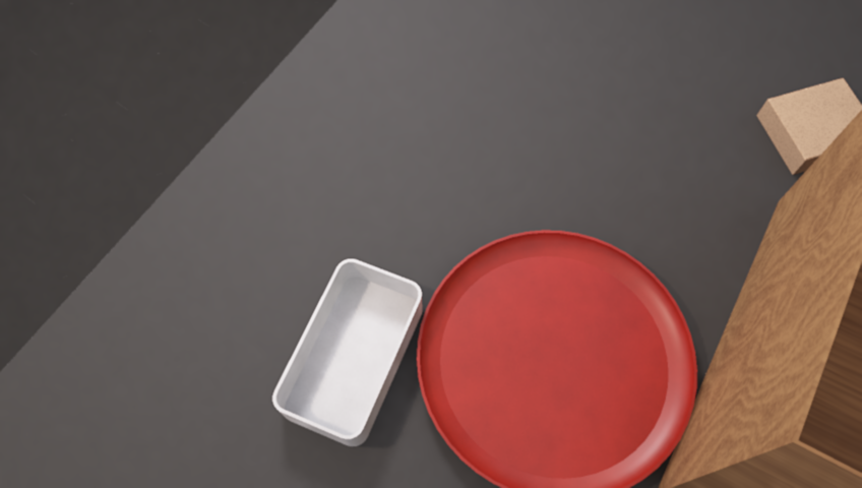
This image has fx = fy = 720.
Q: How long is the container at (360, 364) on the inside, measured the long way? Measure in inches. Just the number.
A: 4.6
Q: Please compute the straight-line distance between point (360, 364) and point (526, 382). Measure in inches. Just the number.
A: 4.8
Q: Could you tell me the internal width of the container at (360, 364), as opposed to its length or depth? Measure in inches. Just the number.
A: 2.5
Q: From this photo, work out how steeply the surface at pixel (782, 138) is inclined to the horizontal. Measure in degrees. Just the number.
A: 90
